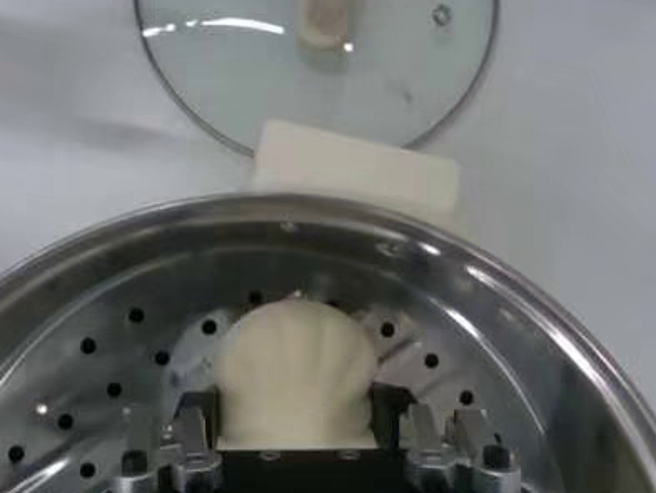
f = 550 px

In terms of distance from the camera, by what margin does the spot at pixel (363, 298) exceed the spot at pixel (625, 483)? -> Roughly 5.6 cm
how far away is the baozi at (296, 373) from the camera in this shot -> Roughly 22.0 cm
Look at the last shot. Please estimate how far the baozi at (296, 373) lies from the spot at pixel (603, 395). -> Roughly 11.0 cm
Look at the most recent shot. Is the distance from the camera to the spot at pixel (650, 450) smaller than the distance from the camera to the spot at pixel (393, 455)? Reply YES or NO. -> NO
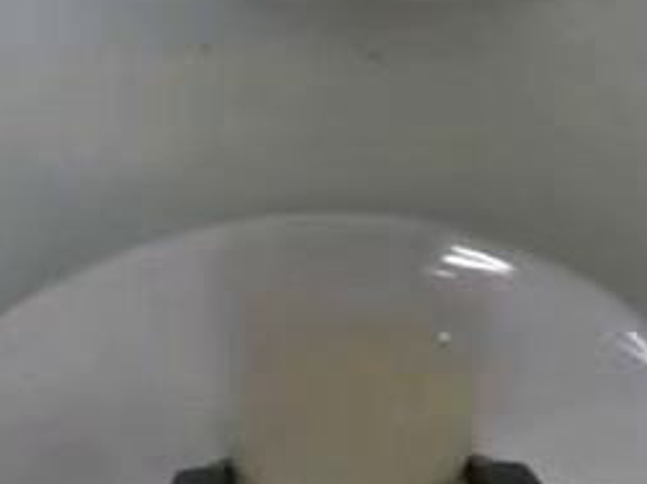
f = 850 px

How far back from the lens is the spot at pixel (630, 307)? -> Roughly 27.3 cm
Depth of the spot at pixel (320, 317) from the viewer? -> Roughly 24.5 cm
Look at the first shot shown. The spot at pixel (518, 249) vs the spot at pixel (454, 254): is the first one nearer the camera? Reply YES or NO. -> NO
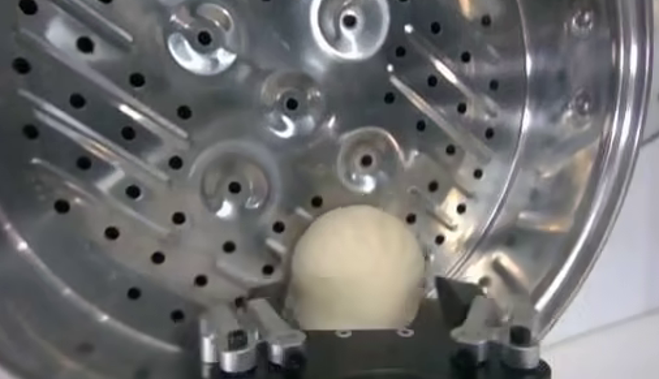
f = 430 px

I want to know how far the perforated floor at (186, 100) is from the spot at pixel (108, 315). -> Roughly 11.7 cm
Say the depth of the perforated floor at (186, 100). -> Roughly 21.0 cm
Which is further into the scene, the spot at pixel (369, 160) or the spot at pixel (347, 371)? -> The spot at pixel (369, 160)
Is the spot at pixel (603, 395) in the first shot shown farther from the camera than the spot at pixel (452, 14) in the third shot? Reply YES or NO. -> NO
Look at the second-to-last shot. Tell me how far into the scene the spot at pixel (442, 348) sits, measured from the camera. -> Roughly 24.6 cm
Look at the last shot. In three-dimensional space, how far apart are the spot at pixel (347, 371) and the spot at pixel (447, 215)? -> Roughly 13.9 cm
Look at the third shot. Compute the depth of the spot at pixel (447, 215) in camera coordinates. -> Roughly 25.5 cm
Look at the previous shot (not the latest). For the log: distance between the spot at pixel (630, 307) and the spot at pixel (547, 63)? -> Roughly 8.3 cm
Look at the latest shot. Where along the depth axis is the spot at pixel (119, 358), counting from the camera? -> Roughly 20.5 cm
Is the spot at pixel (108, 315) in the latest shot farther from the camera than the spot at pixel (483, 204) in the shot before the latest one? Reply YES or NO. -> NO
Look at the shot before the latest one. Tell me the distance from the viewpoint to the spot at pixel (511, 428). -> Roughly 25.0 cm
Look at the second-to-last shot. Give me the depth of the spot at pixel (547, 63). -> Roughly 27.6 cm
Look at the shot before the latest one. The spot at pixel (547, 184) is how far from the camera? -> Roughly 27.2 cm
